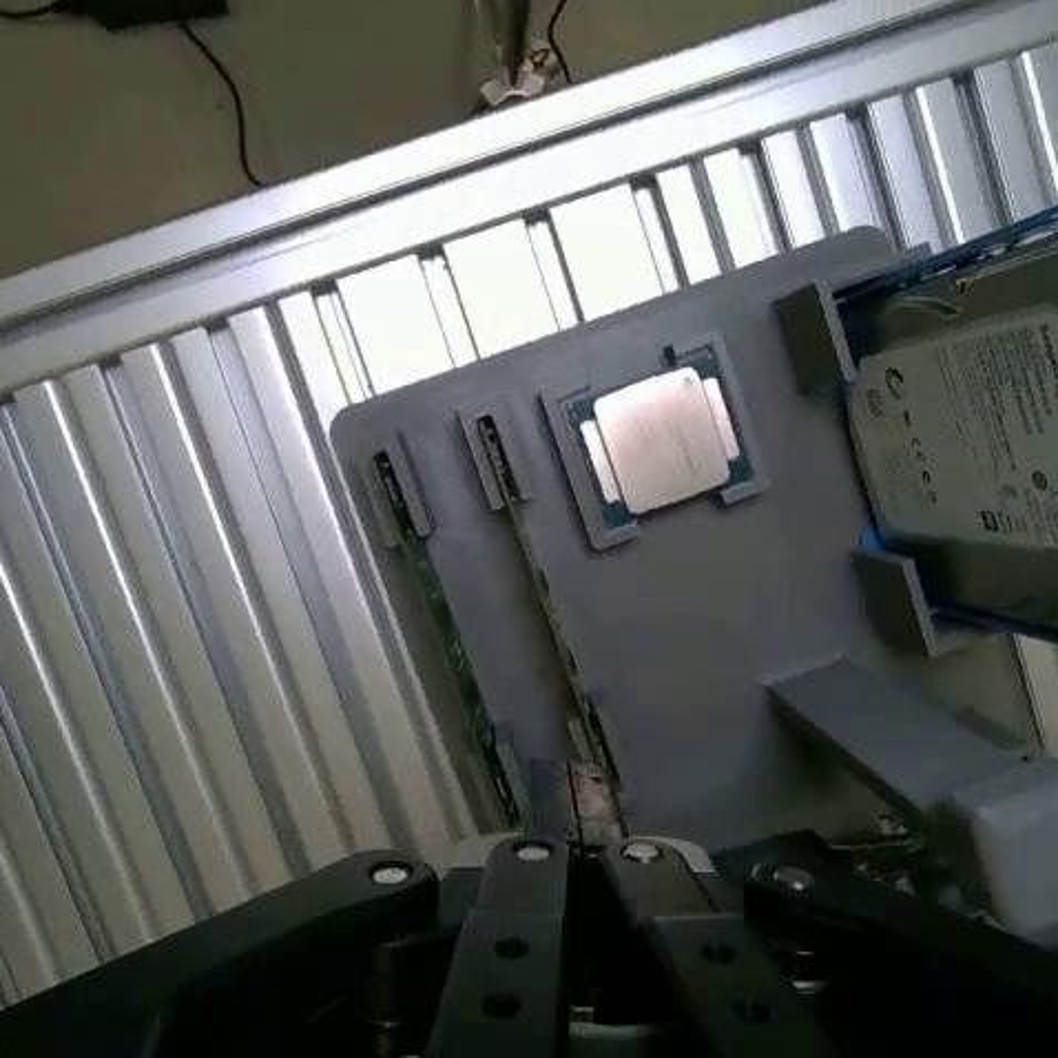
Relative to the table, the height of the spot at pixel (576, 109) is 0.0 centimeters.
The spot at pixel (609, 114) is 0.0 centimeters above the table.
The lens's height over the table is 31.7 centimeters.
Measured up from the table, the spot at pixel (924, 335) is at 7.7 centimeters.
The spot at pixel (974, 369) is 9.5 centimeters above the table.
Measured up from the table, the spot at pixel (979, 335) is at 10.1 centimeters.
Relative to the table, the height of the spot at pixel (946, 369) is 8.3 centimeters.
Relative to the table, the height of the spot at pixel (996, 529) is 8.4 centimeters.
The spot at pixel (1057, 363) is 12.4 centimeters above the table.
